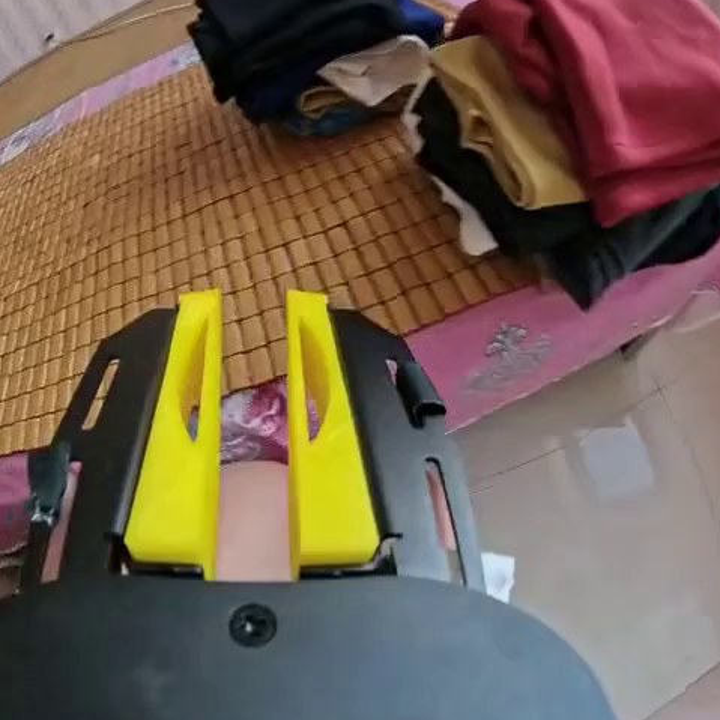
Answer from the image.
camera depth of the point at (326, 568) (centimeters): 6
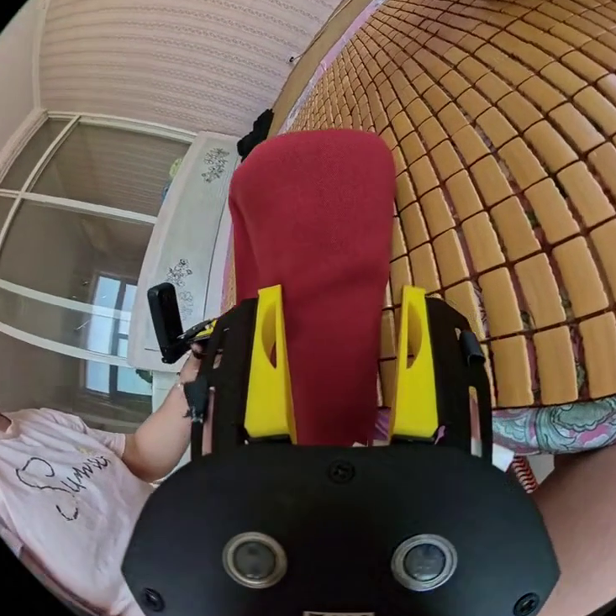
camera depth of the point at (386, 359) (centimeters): 17
